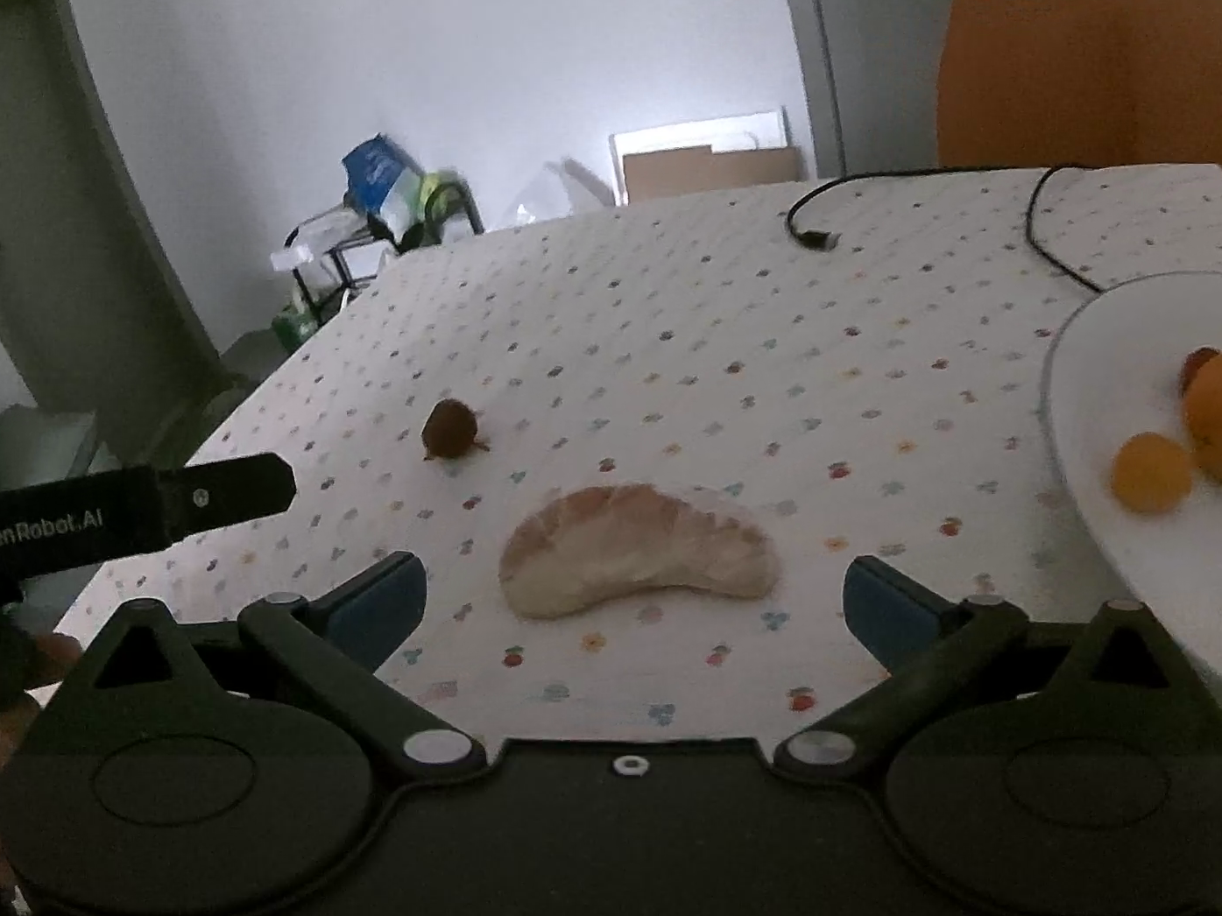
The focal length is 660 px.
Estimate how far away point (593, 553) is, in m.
0.197
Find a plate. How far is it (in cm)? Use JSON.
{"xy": [1116, 359], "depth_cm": 18.1}
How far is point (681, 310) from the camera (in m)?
0.331
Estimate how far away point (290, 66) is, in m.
1.678
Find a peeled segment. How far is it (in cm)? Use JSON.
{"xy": [600, 545], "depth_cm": 19.7}
